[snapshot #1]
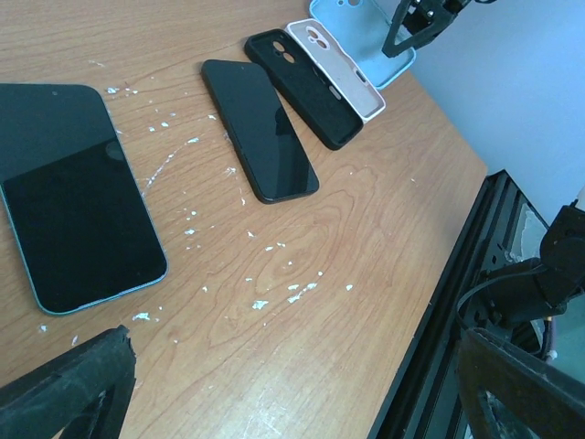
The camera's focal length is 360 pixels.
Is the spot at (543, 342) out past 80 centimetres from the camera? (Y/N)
N.
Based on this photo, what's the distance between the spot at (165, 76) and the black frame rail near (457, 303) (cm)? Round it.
Straight line: 36 centimetres.
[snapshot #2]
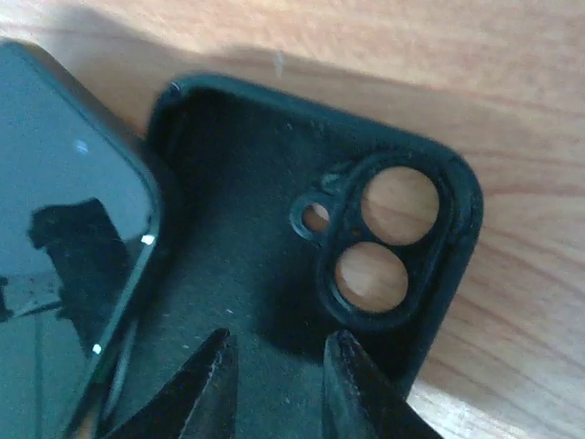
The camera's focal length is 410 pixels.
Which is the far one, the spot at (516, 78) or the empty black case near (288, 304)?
That would be the empty black case near (288, 304).
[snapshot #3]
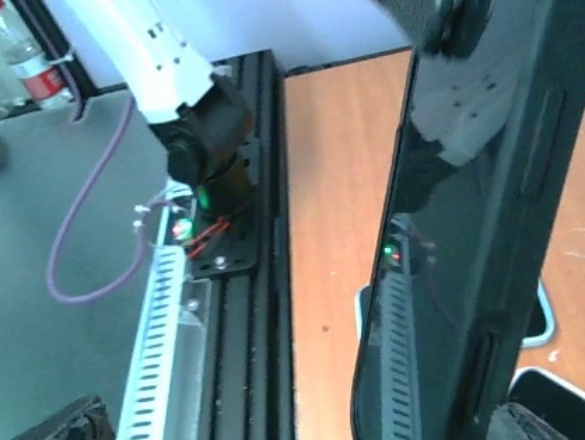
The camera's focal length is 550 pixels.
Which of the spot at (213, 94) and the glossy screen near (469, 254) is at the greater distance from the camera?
The spot at (213, 94) is farther.
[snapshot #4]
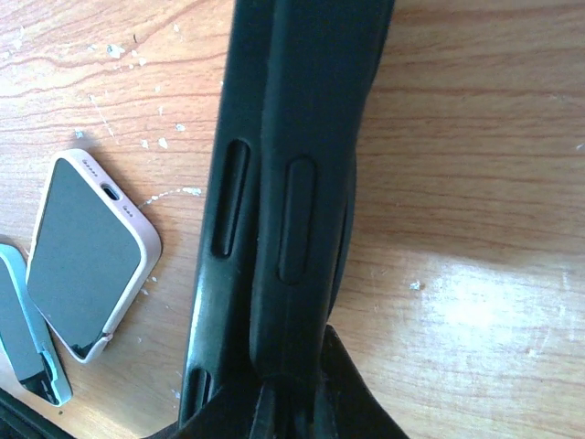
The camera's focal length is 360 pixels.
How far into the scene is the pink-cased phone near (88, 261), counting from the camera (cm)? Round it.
20 centimetres.
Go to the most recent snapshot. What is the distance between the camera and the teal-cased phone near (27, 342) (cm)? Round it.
Maybe 30 centimetres.
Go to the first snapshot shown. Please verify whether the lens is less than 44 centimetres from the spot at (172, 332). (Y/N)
Y.
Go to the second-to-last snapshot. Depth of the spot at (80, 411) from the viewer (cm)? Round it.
Somewhere near 8 centimetres.
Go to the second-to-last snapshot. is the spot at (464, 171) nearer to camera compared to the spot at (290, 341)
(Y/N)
Y.
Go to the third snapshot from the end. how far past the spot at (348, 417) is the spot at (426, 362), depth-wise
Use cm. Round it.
It's 3 centimetres farther away.
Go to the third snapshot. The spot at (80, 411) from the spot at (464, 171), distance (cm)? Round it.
Roughly 8 centimetres in a straight line.
